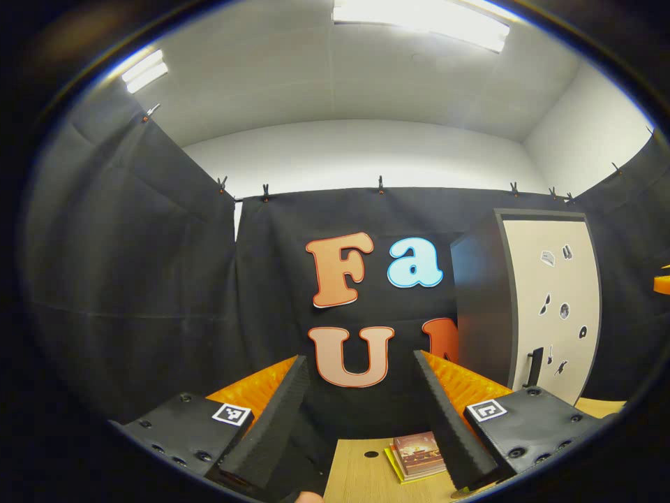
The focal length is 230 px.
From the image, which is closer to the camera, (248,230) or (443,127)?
(248,230)

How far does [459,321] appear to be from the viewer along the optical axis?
63.8cm

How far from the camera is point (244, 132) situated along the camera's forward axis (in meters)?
1.844

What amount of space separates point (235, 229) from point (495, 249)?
1.049m

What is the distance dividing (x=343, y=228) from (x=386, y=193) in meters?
0.290

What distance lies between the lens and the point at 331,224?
0.999m

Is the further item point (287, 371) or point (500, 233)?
point (500, 233)

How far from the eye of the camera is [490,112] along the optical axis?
4.592 ft

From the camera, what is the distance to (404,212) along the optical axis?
97.3cm

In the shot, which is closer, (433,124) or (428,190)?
(428,190)

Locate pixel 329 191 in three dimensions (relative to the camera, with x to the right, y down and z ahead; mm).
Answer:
(-30, -341, 1076)

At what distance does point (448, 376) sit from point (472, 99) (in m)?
2.386

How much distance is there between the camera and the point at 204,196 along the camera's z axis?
76.3 cm

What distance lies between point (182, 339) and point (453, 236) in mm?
1137

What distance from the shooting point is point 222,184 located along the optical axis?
35.72 inches

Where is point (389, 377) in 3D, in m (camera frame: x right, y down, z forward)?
(0.206, 0.575, 0.743)

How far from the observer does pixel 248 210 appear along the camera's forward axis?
1.073m
